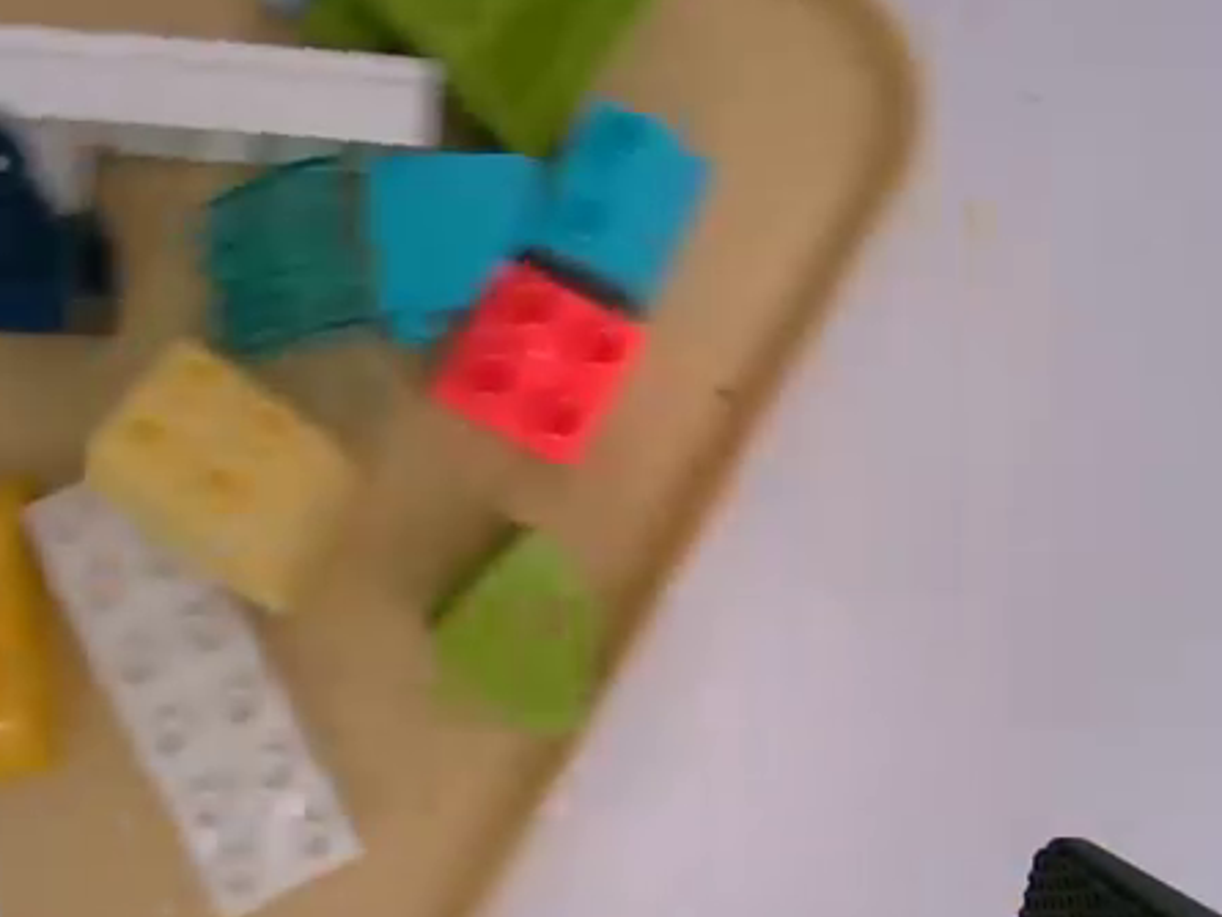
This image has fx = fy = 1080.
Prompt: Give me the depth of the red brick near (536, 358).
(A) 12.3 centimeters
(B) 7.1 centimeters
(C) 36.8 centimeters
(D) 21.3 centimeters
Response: (D) 21.3 centimeters

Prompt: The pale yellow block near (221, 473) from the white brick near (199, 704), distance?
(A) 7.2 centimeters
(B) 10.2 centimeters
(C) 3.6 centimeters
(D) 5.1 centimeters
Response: (D) 5.1 centimeters

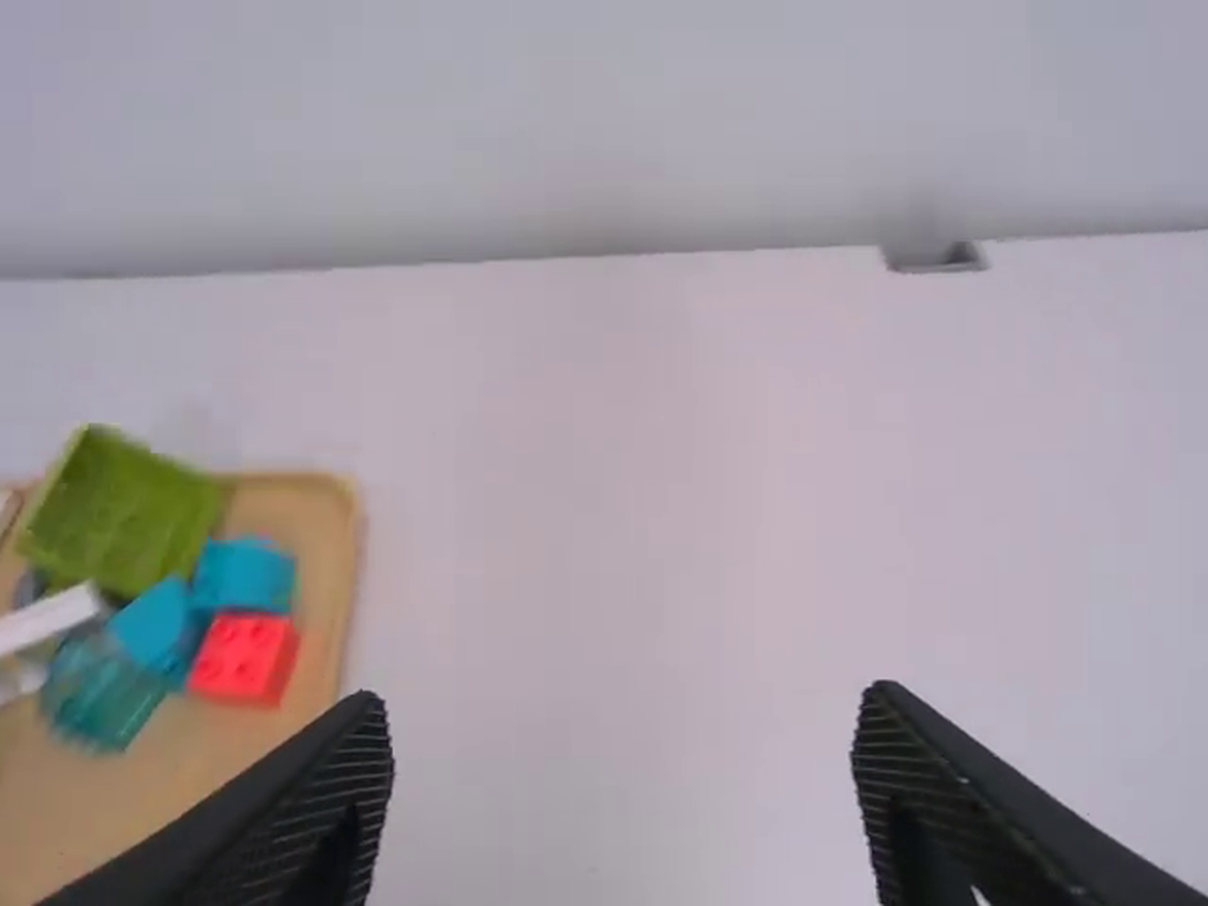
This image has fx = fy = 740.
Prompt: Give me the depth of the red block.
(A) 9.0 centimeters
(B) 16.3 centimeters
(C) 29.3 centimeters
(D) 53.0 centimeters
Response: (C) 29.3 centimeters

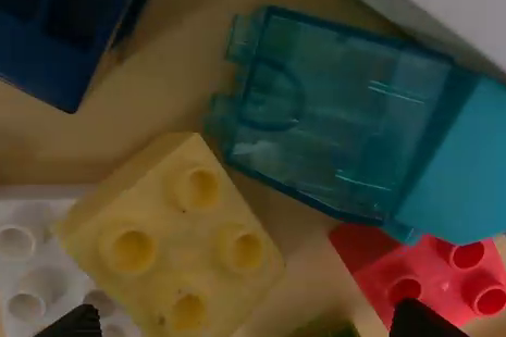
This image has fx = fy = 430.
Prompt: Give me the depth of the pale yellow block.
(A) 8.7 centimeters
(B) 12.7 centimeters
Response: (A) 8.7 centimeters

